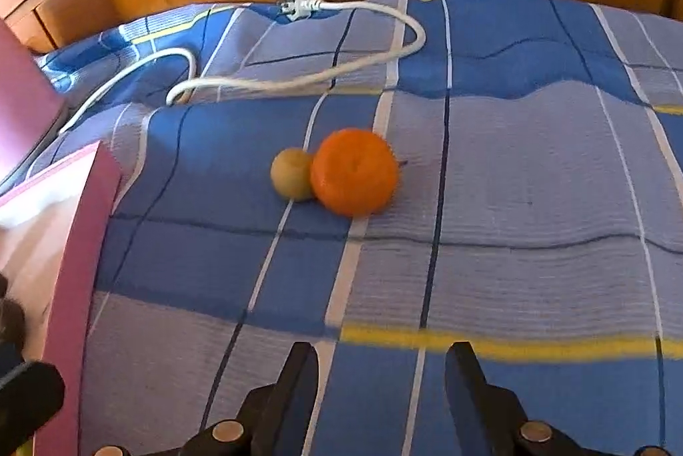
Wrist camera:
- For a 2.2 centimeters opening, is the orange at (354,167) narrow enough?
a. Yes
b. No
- b
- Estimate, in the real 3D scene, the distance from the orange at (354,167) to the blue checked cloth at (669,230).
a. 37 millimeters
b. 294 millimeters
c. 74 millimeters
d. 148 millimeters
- d
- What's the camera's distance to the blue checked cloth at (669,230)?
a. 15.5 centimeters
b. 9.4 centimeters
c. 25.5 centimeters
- a
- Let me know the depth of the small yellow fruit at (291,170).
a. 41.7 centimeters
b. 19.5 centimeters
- b
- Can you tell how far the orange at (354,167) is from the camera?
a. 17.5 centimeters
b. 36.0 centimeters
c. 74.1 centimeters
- a
